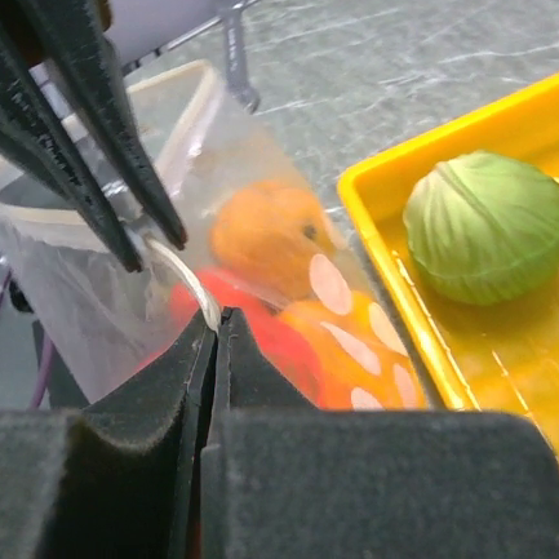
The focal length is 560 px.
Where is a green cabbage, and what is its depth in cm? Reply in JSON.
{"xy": [484, 213], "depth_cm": 32.3}
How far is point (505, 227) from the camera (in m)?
0.32
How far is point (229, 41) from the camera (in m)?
0.63
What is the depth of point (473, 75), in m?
0.49
